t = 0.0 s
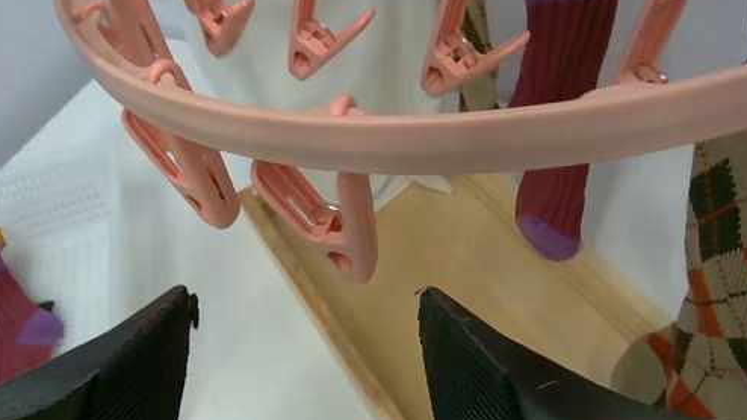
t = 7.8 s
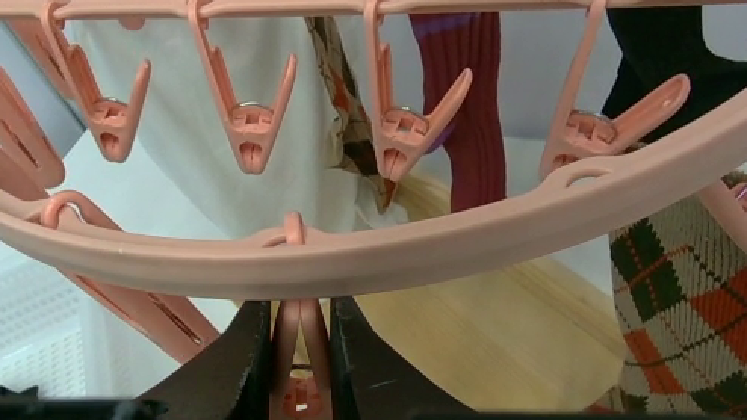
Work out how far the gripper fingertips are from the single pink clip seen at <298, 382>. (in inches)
0.9 in
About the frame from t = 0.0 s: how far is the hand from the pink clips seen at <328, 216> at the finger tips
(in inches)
1.9 in
